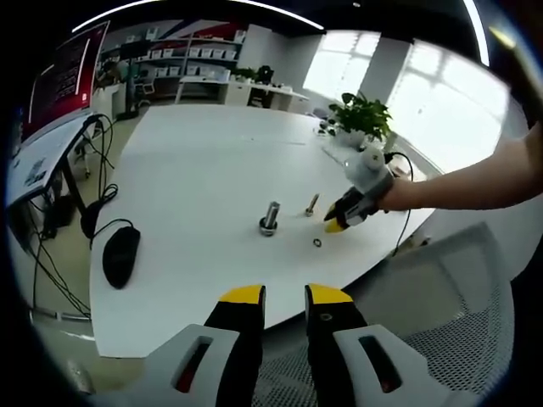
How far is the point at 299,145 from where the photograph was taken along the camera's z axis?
75.5 cm

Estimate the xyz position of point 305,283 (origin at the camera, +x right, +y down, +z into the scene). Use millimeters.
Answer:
(38, 132, 288)

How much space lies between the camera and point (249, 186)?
1.437 ft

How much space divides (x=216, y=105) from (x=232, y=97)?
207.3cm

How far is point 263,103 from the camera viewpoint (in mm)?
3544

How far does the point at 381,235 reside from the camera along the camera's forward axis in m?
0.454

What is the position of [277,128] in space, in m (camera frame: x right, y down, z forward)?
(-0.026, -0.400, 0.859)

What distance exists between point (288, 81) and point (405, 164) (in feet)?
14.195

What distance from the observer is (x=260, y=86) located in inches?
112.77

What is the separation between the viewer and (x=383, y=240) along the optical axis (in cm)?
44.0

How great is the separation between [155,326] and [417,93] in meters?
3.401

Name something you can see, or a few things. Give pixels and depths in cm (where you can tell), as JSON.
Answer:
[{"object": "black mouse", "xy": [121, 253]}, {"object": "grey mesh chair", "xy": [441, 338]}, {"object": "potted plant", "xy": [366, 112], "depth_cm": 89.4}, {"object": "large stud", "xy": [270, 217], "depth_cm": 32.2}, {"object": "washer", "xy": [316, 243], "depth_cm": 36.5}, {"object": "small bolt", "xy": [312, 204], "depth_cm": 40.5}]

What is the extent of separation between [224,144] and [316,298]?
59.4cm

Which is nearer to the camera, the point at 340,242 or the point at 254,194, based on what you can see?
the point at 340,242

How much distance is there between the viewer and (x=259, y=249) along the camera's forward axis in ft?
1.033

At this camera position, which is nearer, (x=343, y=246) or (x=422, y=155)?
(x=343, y=246)

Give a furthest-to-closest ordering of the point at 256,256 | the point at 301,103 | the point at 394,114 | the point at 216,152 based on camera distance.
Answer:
1. the point at 301,103
2. the point at 394,114
3. the point at 216,152
4. the point at 256,256

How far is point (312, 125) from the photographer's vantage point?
3.718 feet
